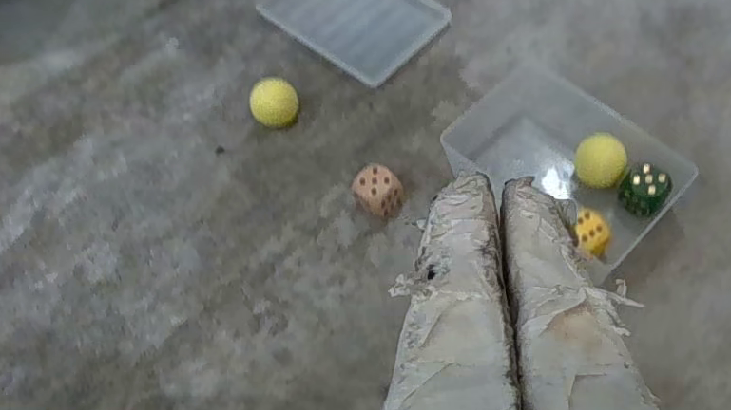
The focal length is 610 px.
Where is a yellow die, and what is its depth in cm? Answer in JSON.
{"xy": [590, 224], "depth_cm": 72.0}
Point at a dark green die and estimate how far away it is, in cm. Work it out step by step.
Pixel: (645, 188)
Endpoints: (631, 212), (656, 169)
Apparent size = sqrt((656 - 631)**2 + (212 - 169)**2) = 50 px
Real size ~ 6.1 cm
Distance = focal length * real size / apparent size = 610 * 6.1 / 50 = 74.4 cm
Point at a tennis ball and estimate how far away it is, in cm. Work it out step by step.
Pixel: (599, 150)
Endpoints: (601, 133), (601, 187)
Apparent size = 187 - 133 = 54 px
Real size ~ 6.8 cm
Distance = focal length * real size / apparent size = 610 * 6.8 / 54 = 76.8 cm
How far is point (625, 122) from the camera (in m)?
0.761
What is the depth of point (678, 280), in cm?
74.3
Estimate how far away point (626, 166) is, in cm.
78.2
